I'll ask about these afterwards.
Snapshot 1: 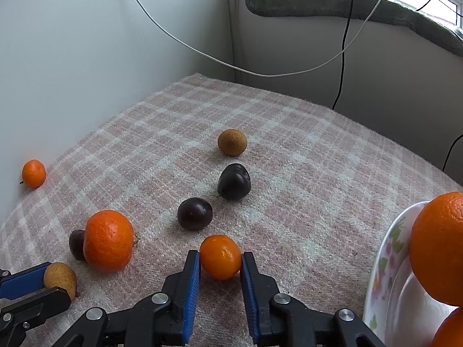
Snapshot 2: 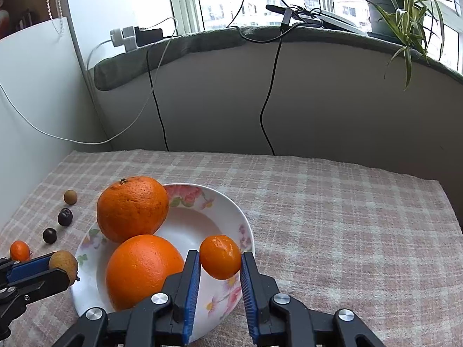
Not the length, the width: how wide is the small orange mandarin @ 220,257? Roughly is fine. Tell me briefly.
A grasp on the small orange mandarin @ 220,257 requires a jaw opening of about 2 cm.
